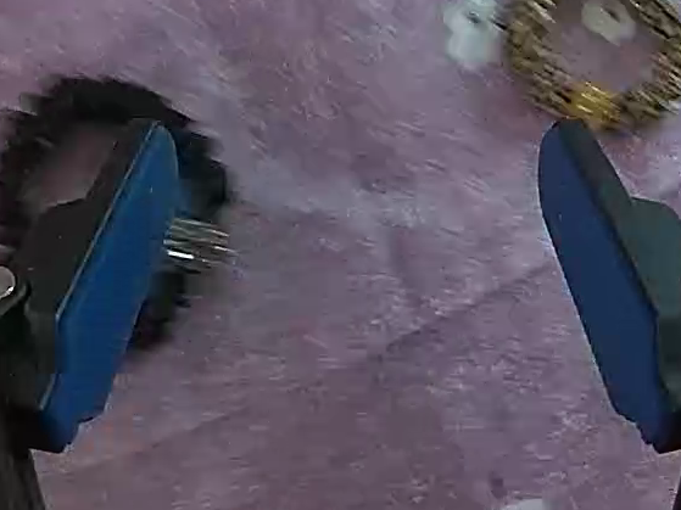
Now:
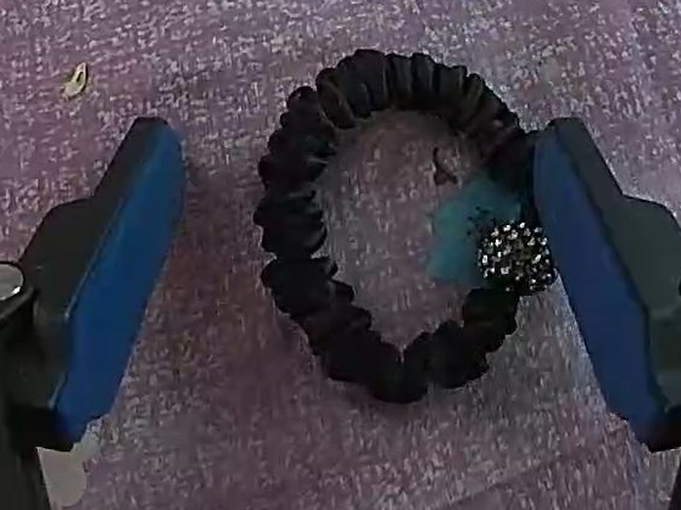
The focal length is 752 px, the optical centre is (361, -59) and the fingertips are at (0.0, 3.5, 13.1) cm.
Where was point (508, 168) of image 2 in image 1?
[192, 173]
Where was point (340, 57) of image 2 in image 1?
[56, 75]
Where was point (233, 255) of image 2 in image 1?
out of view
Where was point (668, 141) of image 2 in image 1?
[336, 152]
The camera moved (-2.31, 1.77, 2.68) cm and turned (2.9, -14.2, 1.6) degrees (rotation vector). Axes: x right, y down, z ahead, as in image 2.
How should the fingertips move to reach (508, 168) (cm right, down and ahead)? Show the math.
Same point in image 1: (192, 173)
Lens distortion: too large to triangulate
Depth by eye ≈ 12.6 cm
Right of the camera ≈ 2.6 cm
Down from the camera ≈ 4.0 cm
Offset = (right, down, depth) - fingertips = (2.6, 4.0, 12.6) - (0.0, 3.5, 13.1) = (2.6, 0.5, -0.5) cm
Between the fingers? maybe
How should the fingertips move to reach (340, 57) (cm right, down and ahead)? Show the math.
Same point in image 1: (56, 75)
Lens distortion: too large to triangulate
Depth by eye ≈ 13.9 cm
Right of the camera = (x - centre x) * depth / focal length = (340 - 361) * 13.9 / 752 = -0.4 cm
Down from the camera = (y - centre y) * depth / focal length = (57 - (-59)) * 13.9 / 752 = 2.1 cm
Offset = (right, down, depth) - fingertips = (-0.4, 2.1, 13.9) - (0.0, 3.5, 13.1) = (-0.4, -1.4, 0.8) cm
Between the fingers? maybe
